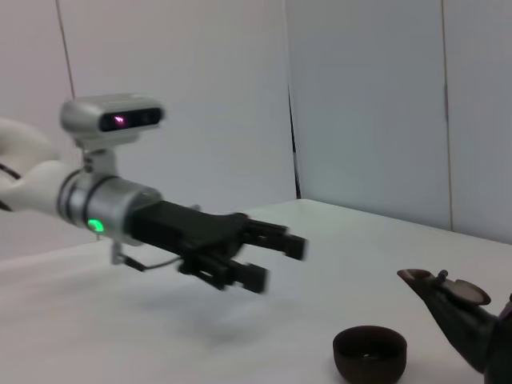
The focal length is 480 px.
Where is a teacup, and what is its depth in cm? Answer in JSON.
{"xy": [370, 352], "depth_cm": 37.8}
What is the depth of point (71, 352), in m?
0.442
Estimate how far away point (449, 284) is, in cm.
31.4
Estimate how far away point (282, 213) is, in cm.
89.4
